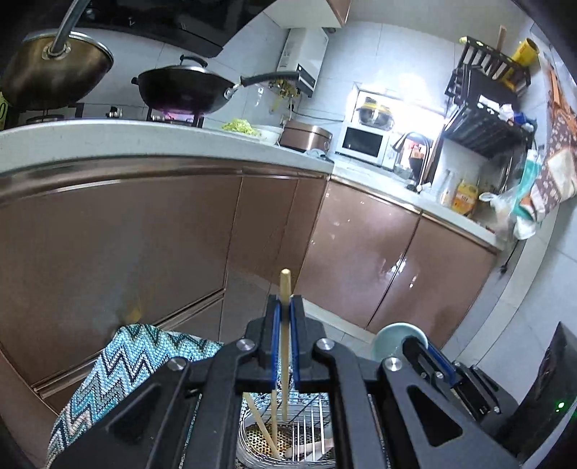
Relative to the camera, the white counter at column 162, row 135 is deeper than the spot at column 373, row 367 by 18 cm.
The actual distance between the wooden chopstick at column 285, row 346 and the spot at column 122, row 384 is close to 30 cm.
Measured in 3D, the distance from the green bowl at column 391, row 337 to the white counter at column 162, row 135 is 36 cm.
